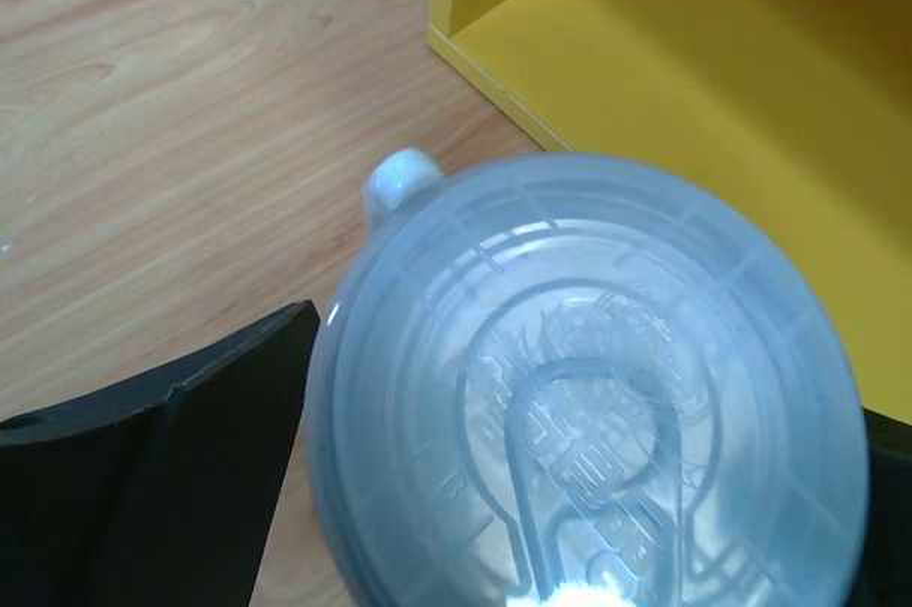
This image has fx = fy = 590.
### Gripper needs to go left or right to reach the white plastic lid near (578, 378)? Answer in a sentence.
The white plastic lid near (578, 378) lies to the gripper's right.

